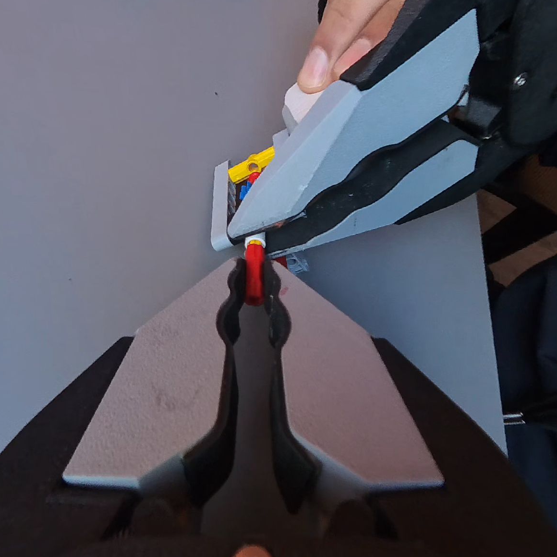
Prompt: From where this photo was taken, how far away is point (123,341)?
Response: 9.1 centimetres

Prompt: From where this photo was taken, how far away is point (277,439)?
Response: 7.3 centimetres

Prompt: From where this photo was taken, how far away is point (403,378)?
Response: 8.5 centimetres

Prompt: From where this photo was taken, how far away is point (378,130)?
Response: 13.7 centimetres

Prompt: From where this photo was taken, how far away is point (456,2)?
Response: 12.1 centimetres

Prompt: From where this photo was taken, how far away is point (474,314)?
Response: 24.9 centimetres

